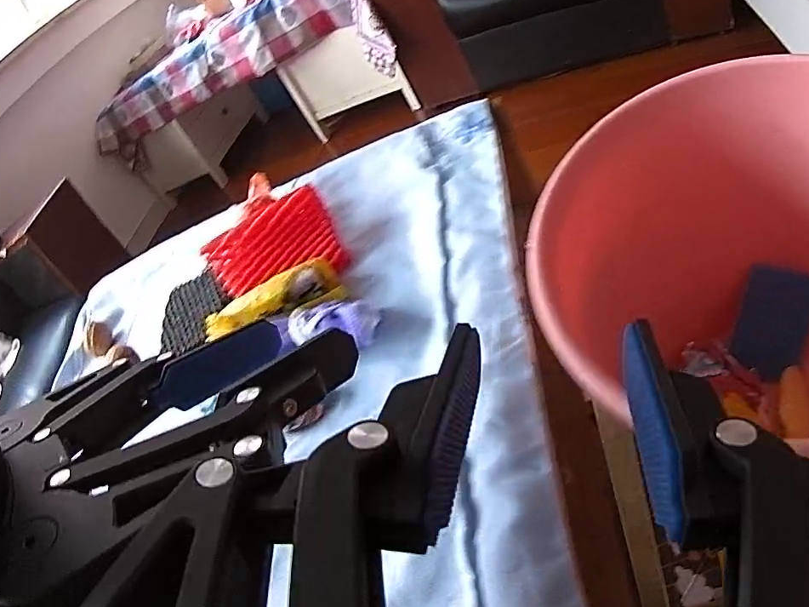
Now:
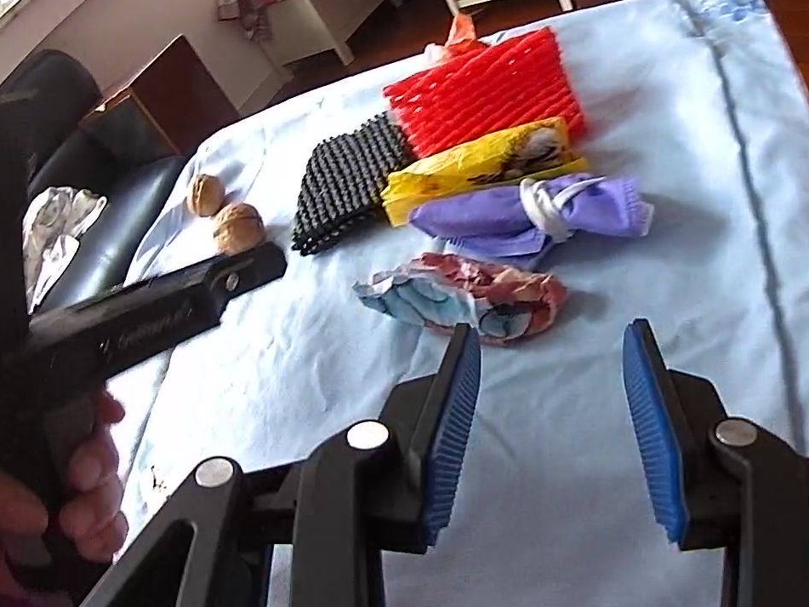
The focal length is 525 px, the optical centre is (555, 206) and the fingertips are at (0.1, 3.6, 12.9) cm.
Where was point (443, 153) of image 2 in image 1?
[245, 295]
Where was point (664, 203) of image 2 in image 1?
[395, 313]
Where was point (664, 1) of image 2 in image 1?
[411, 134]
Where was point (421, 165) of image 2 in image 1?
[230, 307]
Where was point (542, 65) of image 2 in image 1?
[308, 213]
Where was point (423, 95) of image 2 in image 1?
[228, 250]
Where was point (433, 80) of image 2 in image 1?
[234, 237]
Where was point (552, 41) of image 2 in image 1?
[313, 193]
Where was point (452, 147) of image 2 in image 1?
[251, 289]
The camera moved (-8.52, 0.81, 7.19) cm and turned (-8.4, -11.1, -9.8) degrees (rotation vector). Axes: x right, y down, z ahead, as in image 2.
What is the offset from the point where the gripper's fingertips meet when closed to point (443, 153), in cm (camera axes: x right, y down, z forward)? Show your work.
Match in image 1: (245, 295)
Lens distortion: too large to triangulate
Depth by eye ≈ 24.7 cm
Right of the camera = (x - centre x) · depth / focal length = (443 - 555) · 24.7 / 525 = -5.3 cm
Down from the camera = (y - centre y) · depth / focal length = (153 - 206) · 24.7 / 525 = -2.5 cm
From the fingertips = (right, down, depth) - fingertips = (-5.3, -2.5, 24.7) - (0.1, 3.6, 12.9) = (-5.4, -6.1, 11.8) cm
Would closing now pinch that exact spot? no
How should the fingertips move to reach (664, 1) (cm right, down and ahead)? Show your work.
Match in image 1: (411, 134)
Lens distortion: too large to triangulate
Depth by eye ≈ 30.1 cm
Right of the camera ≈ 6.8 cm
Down from the camera ≈ -12.7 cm
From the fingertips = (right, down, depth) - fingertips = (6.8, -12.7, 30.1) - (0.1, 3.6, 12.9) = (6.7, -16.3, 17.2) cm
Would closing now pinch that exact spot? no
